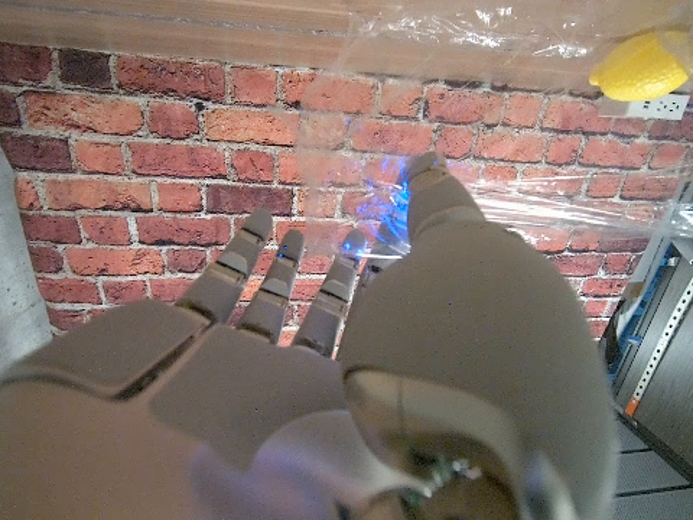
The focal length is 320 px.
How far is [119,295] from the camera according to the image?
2.328ft

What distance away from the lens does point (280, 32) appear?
1.316 feet

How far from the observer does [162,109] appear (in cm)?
60.5

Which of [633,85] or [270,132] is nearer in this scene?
[633,85]

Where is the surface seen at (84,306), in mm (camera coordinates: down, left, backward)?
(100, 600, -706)

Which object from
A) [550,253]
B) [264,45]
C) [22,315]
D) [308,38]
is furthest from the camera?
[550,253]

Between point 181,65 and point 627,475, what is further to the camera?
point 627,475

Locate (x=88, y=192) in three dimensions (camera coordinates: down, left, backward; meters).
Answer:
(-0.123, 0.516, -0.625)

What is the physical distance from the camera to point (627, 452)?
1.81 meters

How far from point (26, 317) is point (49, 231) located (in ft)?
0.79

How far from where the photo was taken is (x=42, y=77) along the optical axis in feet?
1.82

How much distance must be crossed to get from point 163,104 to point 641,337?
254.2 cm

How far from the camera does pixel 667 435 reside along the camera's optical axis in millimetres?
1784

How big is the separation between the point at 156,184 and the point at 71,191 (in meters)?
0.16

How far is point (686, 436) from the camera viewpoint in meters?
1.71

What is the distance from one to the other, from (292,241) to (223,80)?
58.2 centimetres

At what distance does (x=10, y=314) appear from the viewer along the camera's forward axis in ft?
2.25
